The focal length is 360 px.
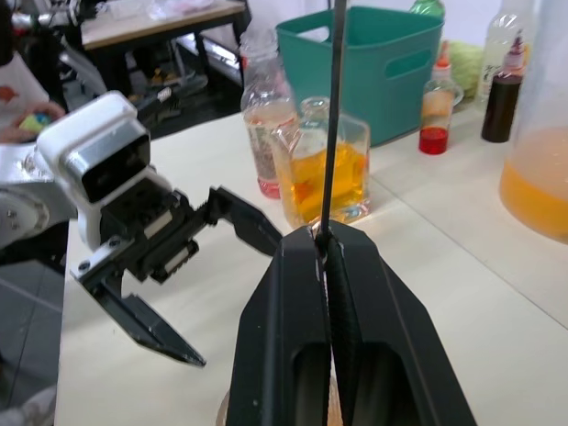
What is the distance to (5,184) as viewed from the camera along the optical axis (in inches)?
8.85

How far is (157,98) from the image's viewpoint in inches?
8.51

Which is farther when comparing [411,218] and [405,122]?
[405,122]

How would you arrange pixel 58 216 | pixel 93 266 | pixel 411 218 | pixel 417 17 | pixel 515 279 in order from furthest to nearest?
pixel 417 17
pixel 411 218
pixel 515 279
pixel 58 216
pixel 93 266

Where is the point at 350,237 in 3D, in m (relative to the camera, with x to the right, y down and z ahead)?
(0.015, 0.005, 0.081)

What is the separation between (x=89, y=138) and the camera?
0.165 meters

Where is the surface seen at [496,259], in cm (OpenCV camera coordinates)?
(20.6, 4.5, 34.8)

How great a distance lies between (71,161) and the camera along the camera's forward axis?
161 mm

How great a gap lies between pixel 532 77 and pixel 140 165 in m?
0.360

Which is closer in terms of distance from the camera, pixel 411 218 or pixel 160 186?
pixel 160 186

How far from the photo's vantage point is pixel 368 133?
1.188 ft

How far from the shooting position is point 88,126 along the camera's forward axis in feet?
0.545

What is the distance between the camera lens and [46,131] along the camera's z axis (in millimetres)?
164

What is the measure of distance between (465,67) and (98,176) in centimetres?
59.5

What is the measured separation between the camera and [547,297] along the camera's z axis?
30.9cm

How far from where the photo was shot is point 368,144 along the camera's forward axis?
1.216 ft

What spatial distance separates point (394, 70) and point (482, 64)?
18.2 centimetres

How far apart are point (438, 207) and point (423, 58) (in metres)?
0.210

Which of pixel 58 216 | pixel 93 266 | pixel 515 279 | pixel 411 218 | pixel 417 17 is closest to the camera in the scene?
pixel 93 266

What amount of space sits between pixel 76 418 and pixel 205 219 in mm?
191

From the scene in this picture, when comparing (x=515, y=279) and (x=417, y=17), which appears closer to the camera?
(x=515, y=279)

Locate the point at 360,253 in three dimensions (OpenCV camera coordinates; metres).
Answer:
(0.016, 0.008, 0.075)
